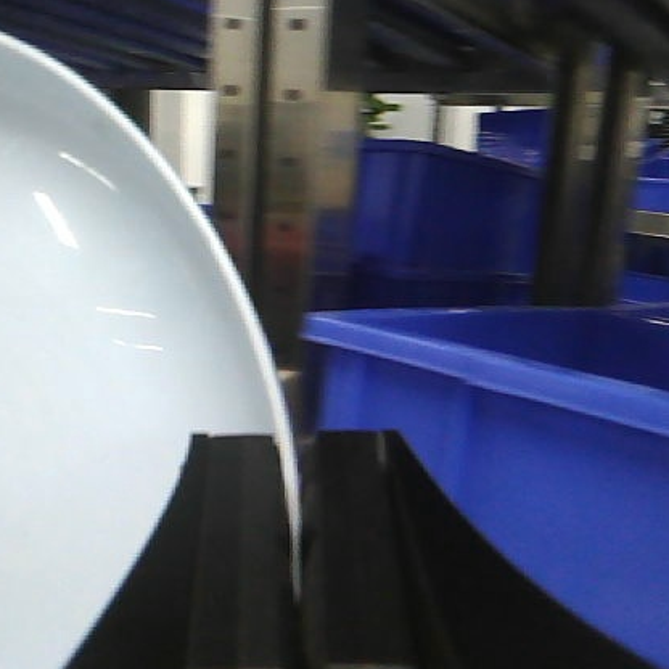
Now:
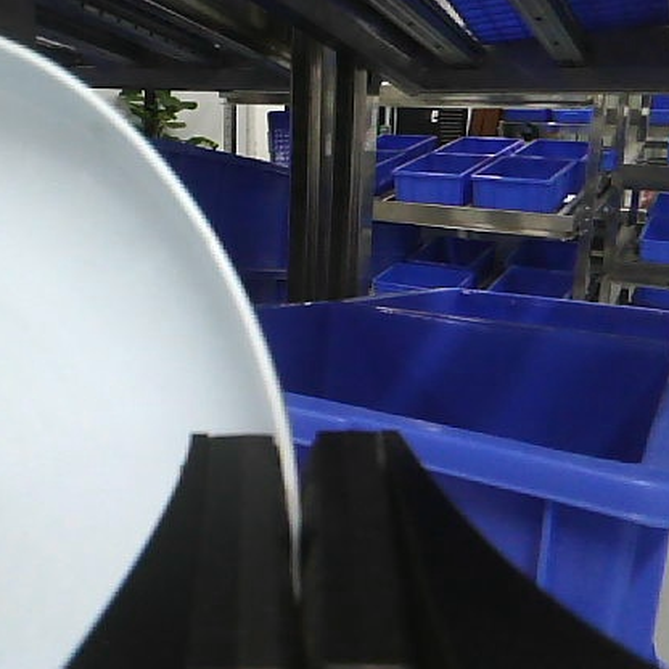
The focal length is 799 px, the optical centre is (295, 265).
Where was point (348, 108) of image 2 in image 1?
[614, 110]
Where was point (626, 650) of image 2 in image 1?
on the gripper
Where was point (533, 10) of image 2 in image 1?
out of view
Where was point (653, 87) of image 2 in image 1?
out of view
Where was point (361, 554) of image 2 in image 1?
on the gripper
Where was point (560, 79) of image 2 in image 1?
out of view
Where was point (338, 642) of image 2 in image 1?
on the gripper
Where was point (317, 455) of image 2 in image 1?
on the gripper
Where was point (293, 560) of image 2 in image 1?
on the gripper
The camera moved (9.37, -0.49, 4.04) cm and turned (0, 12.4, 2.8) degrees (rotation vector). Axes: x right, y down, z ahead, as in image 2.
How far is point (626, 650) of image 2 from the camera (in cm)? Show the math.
Same point in image 1: it moves with the camera, so can't triangulate
Depth by eye ≈ 6.9 cm
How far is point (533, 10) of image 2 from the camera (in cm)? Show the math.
Same point in image 1: out of view, so can't triangulate
Depth by eye ≈ 82.8 cm
